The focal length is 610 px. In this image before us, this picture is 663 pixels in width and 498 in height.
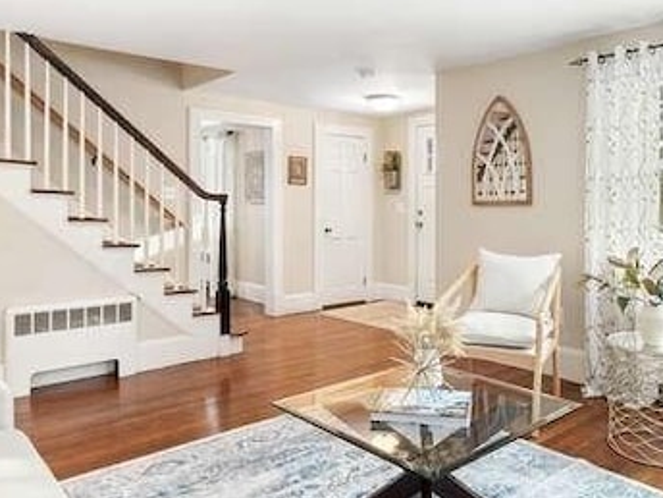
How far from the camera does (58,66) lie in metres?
3.93

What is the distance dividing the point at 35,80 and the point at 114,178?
3.31 feet

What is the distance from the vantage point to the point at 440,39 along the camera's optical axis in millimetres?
3601

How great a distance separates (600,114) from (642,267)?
916 mm

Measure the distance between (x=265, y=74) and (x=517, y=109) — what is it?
6.48 feet

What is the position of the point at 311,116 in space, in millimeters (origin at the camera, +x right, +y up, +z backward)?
(-199, 1399, -6343)

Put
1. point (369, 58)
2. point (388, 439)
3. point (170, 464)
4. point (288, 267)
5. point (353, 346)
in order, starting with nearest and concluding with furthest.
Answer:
1. point (388, 439)
2. point (170, 464)
3. point (369, 58)
4. point (353, 346)
5. point (288, 267)

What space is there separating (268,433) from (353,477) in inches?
25.7

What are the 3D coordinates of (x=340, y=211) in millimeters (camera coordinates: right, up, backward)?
(114, 428, -6705)

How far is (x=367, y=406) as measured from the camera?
224 centimetres

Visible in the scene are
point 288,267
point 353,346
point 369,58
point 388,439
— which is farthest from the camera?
point 288,267

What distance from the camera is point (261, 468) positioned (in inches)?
108

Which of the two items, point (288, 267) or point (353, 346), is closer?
point (353, 346)

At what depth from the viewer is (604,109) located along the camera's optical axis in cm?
338

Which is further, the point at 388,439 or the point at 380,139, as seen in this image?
the point at 380,139

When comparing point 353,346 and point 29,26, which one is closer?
point 29,26

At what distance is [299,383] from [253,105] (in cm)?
301

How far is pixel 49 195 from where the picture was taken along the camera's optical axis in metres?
3.99

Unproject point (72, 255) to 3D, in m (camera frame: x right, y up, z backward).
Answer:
(-1.64, -0.02, -4.12)

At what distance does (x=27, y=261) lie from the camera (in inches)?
157

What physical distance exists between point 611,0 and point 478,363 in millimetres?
2454

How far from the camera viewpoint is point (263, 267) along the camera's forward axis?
22.2 ft

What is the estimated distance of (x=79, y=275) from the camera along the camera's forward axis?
4164mm
